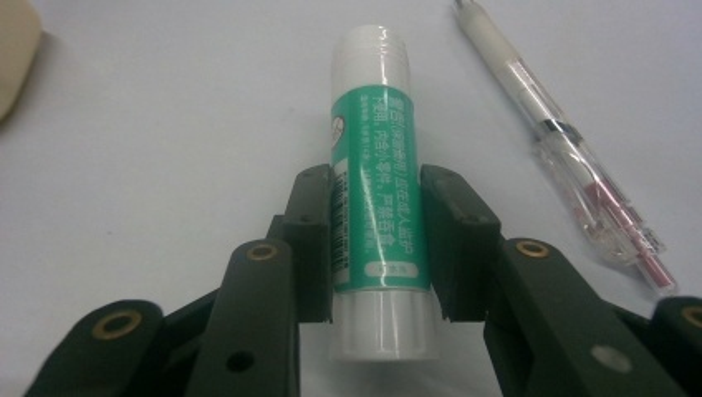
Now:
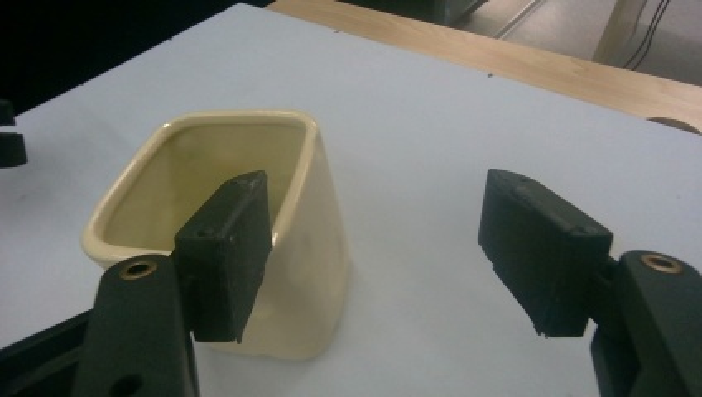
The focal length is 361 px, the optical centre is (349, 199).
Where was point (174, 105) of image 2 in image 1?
out of view
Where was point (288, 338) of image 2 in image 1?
out of view
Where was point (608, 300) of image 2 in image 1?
on the gripper
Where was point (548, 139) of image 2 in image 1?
out of view
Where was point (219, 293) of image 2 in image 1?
on the gripper
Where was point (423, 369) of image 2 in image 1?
[129, 124]
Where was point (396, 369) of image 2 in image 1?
[97, 131]
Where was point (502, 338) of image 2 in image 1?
[227, 77]
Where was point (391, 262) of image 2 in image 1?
[108, 34]
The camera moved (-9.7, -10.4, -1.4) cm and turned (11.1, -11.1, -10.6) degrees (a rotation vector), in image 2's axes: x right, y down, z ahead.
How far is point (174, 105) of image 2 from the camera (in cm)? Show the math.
Same point in image 1: out of view, so can't triangulate
Depth ≈ 37.6 cm
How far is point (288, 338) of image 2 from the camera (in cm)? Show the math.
Same point in image 1: out of view, so can't triangulate
Depth ≈ 16.6 cm
